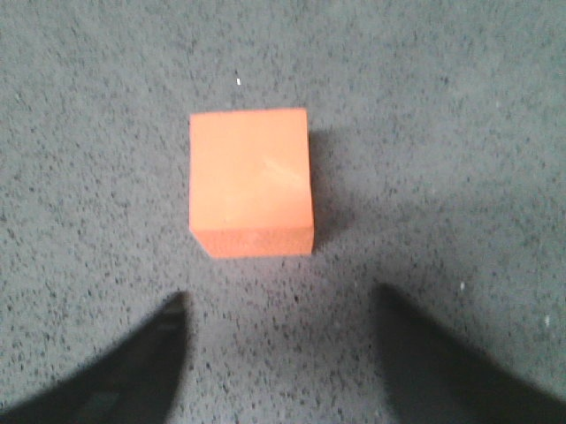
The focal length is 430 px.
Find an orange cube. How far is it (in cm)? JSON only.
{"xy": [250, 200], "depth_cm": 20.7}
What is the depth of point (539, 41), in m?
0.307
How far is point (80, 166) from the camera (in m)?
0.284
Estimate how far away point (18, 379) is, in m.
0.239
